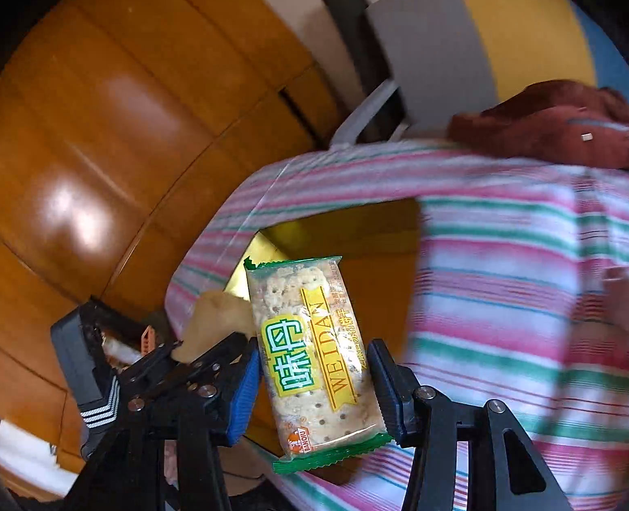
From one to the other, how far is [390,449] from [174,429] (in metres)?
0.180

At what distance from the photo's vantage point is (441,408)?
0.062 meters

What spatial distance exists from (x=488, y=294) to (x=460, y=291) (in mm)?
29

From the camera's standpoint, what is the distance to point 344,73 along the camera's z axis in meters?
1.083

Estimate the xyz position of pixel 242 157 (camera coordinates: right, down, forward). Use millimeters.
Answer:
(-290, -400, 931)

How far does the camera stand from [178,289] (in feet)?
1.970

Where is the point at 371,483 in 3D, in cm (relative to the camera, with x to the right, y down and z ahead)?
(4.8, 18.7, 13.8)

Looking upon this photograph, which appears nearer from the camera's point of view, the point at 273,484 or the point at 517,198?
the point at 273,484

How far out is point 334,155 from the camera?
531 millimetres

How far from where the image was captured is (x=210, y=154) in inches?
32.95

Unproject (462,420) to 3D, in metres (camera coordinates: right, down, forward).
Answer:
(0.050, 0.054, 0.059)

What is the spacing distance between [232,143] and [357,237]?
2.657 feet

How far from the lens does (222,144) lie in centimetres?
86.1

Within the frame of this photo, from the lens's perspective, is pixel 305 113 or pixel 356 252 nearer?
pixel 356 252

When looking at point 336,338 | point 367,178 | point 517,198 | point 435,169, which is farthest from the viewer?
point 367,178

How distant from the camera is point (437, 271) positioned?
0.234m

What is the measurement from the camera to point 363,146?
0.485 metres

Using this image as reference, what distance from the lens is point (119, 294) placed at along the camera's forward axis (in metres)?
0.656

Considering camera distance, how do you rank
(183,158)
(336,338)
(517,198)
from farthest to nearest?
1. (183,158)
2. (517,198)
3. (336,338)

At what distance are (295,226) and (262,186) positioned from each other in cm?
35.4

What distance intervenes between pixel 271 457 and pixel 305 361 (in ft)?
0.666

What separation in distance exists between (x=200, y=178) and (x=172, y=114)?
0.286 metres

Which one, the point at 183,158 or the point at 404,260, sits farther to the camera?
the point at 183,158
